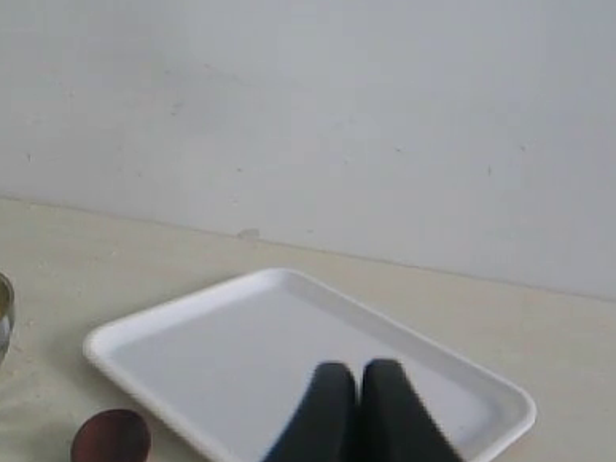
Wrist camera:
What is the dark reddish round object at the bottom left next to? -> It is next to the white tray.
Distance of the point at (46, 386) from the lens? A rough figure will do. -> 511 mm
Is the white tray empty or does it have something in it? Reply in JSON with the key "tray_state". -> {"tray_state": "empty"}
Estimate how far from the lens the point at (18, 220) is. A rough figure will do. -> 742 mm
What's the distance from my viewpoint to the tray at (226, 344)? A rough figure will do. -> 566 mm
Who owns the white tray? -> The photo doesn't show who owns the tray, so I can't tell.
